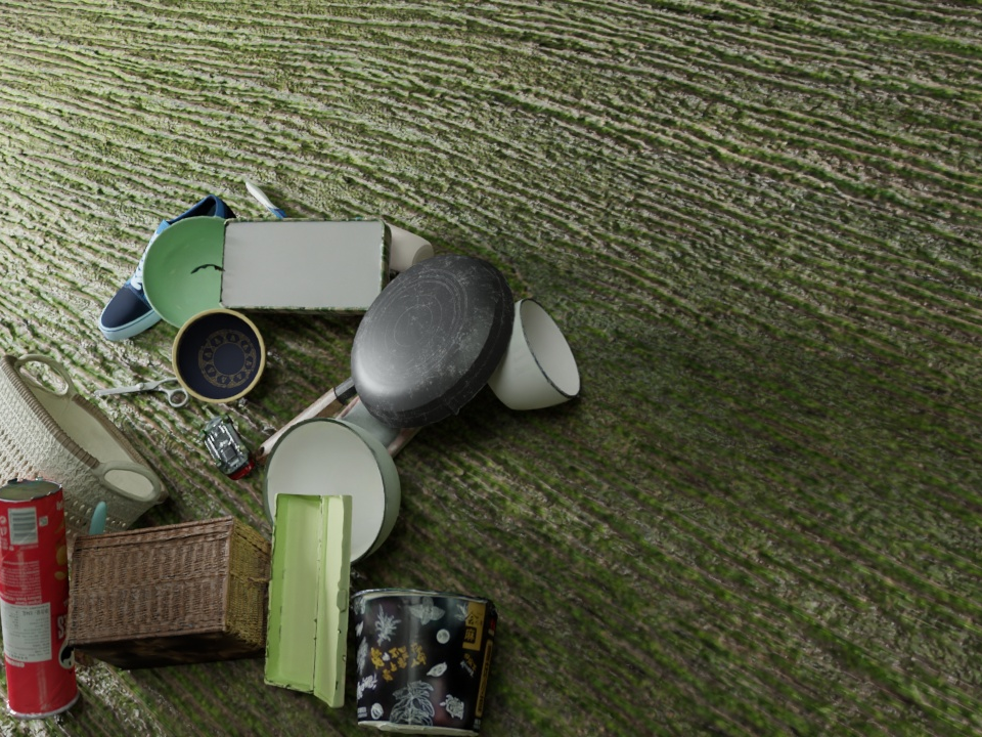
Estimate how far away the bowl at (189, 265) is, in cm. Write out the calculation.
Edge pixels: (181, 220), (181, 326)
Physical size ~ 13.6 cm
Size in the image = 326 - 220 = 106 px
Focal length ~ 940 px
Depth = focal length * physical size / size in the image = 940 * 13.6 / 106 = 120.6 cm
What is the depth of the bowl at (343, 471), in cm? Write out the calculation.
Edge pixels: (354, 423), (354, 563)
Physical size ~ 14.2 cm
Size in the image = 563 - 423 = 140 px
Depth = focal length * physical size / size in the image = 940 * 14.2 / 140 = 95.3 cm
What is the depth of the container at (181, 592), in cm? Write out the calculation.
Edge pixels: (69, 591), (268, 591)
Physical size ~ 20.1 cm
Size in the image = 268 - 69 = 199 px
Depth = focal length * physical size / size in the image = 940 * 20.1 / 199 = 94.9 cm
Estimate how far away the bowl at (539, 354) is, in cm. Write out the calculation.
Edge pixels: (528, 298), (528, 410)
Physical size ~ 11.6 cm
Size in the image = 410 - 298 = 112 px
Depth = focal length * physical size / size in the image = 940 * 11.6 / 112 = 97.4 cm
